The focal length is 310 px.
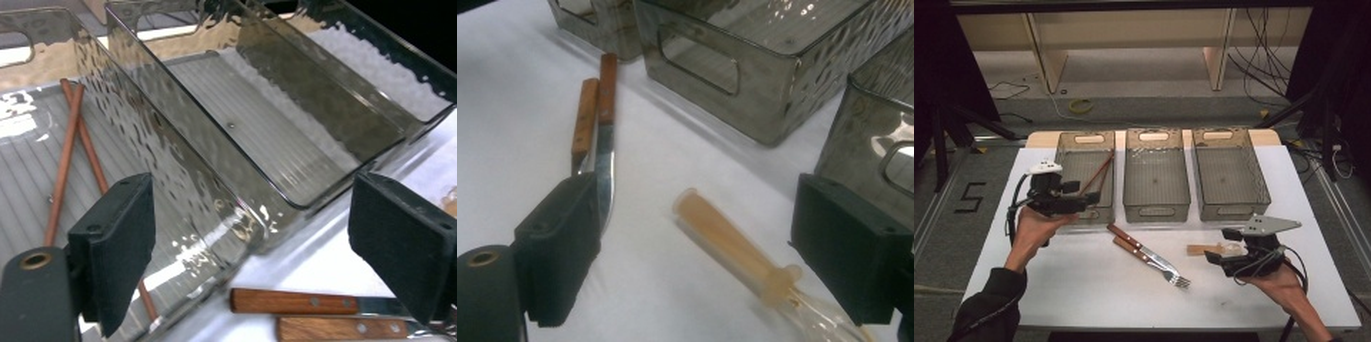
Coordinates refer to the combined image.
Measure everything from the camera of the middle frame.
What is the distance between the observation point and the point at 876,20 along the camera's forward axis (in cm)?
23.0

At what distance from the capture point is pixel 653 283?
178 mm

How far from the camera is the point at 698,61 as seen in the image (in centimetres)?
29.5

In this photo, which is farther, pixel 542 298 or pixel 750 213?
pixel 750 213

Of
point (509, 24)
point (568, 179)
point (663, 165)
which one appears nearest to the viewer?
point (568, 179)

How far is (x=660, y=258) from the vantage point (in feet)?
0.613

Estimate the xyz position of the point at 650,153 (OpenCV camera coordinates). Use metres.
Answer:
(-0.027, -0.014, 0.240)

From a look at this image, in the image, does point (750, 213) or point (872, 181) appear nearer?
point (872, 181)

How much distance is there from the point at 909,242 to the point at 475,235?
0.236 m

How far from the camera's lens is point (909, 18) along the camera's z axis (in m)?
0.283

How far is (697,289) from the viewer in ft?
0.570

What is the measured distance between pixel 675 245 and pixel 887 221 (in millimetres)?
134

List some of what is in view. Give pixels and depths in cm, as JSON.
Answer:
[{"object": "knife", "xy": [603, 151], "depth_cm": 23.8}]

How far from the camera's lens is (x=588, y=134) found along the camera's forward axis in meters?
0.241

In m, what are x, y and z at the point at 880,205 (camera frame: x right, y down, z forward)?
(0.112, 0.020, 0.184)

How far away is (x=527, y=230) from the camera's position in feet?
0.217

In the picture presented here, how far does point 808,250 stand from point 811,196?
0.016 metres

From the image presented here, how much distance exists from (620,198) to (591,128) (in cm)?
7.0
